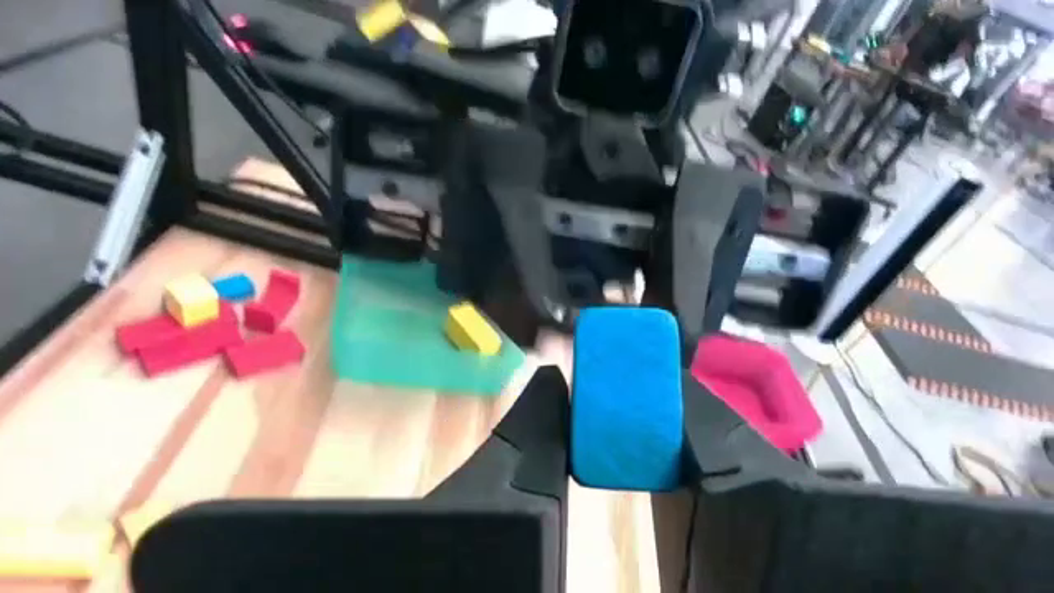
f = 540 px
Which is physically smaller: the yellow block at <191, 298>, or the blue block at <628, 406>?
Answer:
the blue block
Horizontally, relative to the yellow block at <191, 298>, is the green tray at <392, 351> left or right in the picture?
Answer:
right
would the yellow block at <191, 298> travel farther from the camera or closer to it on its way to the blue block at <628, 406>?
Answer:
closer
